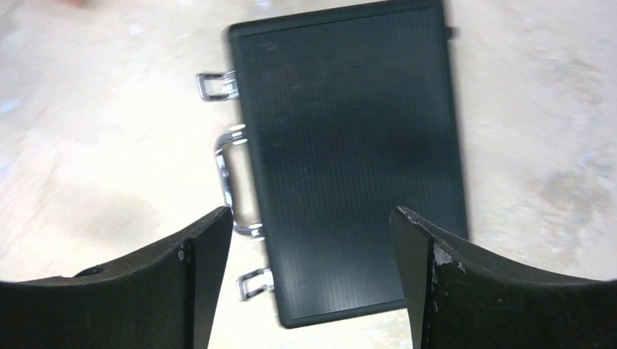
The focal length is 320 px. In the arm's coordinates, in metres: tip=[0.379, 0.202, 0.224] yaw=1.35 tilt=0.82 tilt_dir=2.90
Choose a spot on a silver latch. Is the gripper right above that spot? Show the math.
Silver latch: pixel (211, 96)
Spot straight below the gripper: (309, 183)
Error right in the image ≈ -0.106 m
Error up in the image ≈ 0.091 m
Image right, in the arm's axes = (cos(yaw), sin(yaw)) = (cos(1.35), sin(1.35)) = (0.219, 0.976)
Image up, in the arm's axes = (-sin(yaw), cos(yaw)) = (-0.976, 0.219)
Move = error right × image right + error up × image up = -0.106 × (0.219, 0.976) + 0.091 × (-0.976, 0.219) = (-0.112, -0.084) m
Goal = tip + move = (0.379, 0.202) + (-0.112, -0.084) = (0.267, 0.118) m
Length of the move = √((-0.112)² + (-0.084)²) = 0.140 m
Lined up (within 0.02 m)? 0.140 ≥ 0.02, so no
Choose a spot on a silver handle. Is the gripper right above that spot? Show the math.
Silver handle: pixel (249, 232)
Spot straight below the gripper: (309, 183)
Error right in the image ≈ -0.067 m
Error up in the image ≈ -0.061 m
Image right, in the arm's axes = (cos(yaw), sin(yaw)) = (cos(1.35), sin(1.35)) = (0.219, 0.976)
Image up, in the arm's axes = (-sin(yaw), cos(yaw)) = (-0.976, 0.219)
Move = error right × image right + error up × image up = -0.067 × (0.219, 0.976) + (-0.061) × (-0.976, 0.219) = (0.045, -0.079) m
Goal = tip + move = (0.379, 0.202) + (0.045, -0.079) = (0.424, 0.123) m
Length of the move = √(0.045² + (-0.079)²) = 0.091 m
Lined up (within 0.02 m)? 0.091 ≥ 0.02, so no
